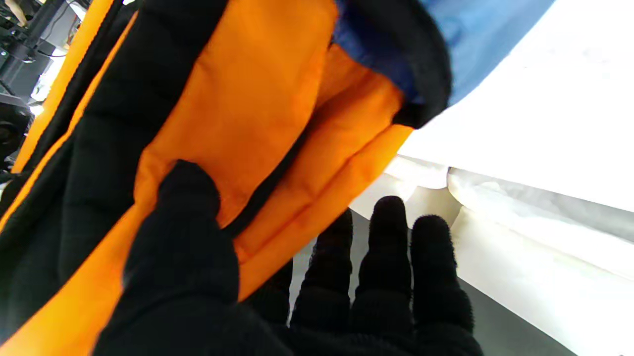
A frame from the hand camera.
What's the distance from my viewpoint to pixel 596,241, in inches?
The depth is 17.2 inches.
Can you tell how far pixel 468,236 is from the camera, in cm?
57.8 centimetres, roughly.
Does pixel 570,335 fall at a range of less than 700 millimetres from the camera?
yep
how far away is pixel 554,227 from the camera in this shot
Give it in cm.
Estimated at 48.1 centimetres.
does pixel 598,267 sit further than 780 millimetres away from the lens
nope
